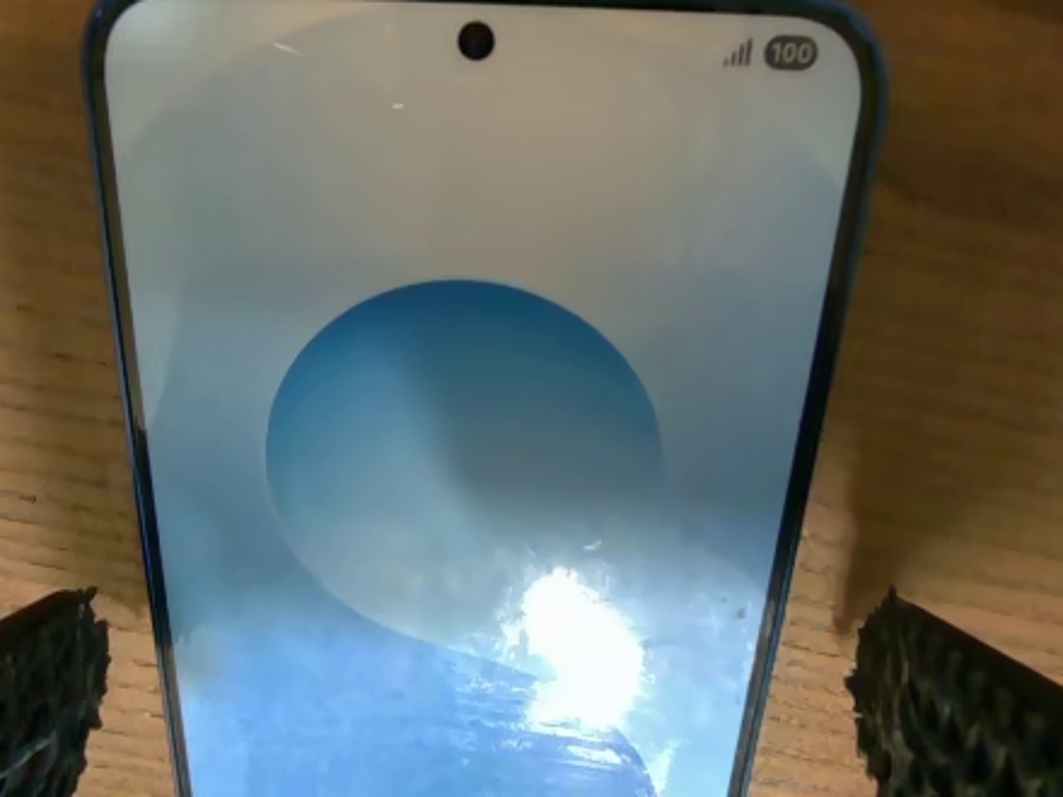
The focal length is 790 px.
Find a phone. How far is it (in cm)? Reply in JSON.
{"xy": [484, 192], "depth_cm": 7.6}
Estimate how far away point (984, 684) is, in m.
0.07
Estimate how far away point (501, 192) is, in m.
0.08
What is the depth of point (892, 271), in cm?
8.7
